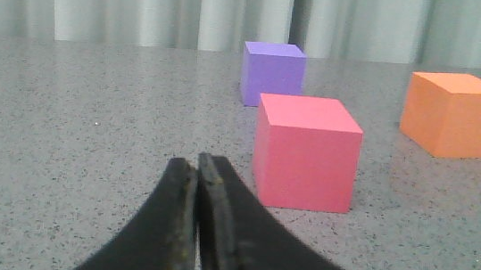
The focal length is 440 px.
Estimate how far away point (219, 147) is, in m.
0.380
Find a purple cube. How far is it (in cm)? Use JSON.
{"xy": [271, 73], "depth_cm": 47.0}
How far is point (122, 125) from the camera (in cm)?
41.0
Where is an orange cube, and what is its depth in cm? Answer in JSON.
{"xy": [445, 114], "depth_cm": 38.3}
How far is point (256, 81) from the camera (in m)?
0.474
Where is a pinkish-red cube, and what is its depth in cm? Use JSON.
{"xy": [304, 151], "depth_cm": 28.5}
